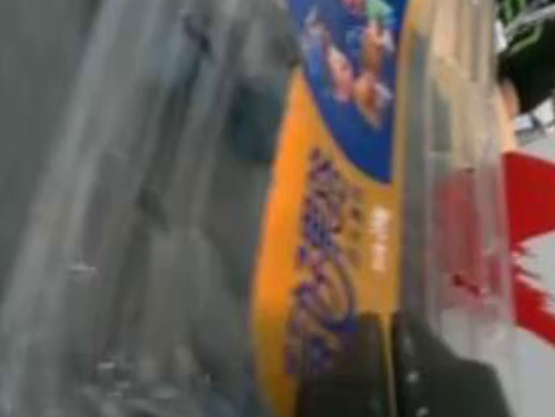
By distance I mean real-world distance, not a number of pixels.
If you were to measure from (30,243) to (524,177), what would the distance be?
27.2 cm

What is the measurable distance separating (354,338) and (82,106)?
0.069m

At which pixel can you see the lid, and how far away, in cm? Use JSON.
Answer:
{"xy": [318, 86], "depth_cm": 15.6}

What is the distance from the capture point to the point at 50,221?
130 millimetres

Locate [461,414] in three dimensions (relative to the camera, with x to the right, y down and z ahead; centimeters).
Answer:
(3.2, 2.7, 10.9)

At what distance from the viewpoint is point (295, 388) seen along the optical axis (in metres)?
0.126

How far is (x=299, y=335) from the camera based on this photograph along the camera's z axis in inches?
5.18

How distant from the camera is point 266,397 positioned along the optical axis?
12.7 cm

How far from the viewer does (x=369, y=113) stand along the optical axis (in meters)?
0.162

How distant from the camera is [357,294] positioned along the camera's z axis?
0.460 feet

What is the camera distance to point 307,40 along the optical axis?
15.9 centimetres

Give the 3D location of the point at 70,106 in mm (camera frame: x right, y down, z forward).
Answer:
(-43, -16, 144)

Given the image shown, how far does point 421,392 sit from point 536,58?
6.048ft

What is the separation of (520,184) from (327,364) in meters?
0.234

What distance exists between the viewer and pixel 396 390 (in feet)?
0.392
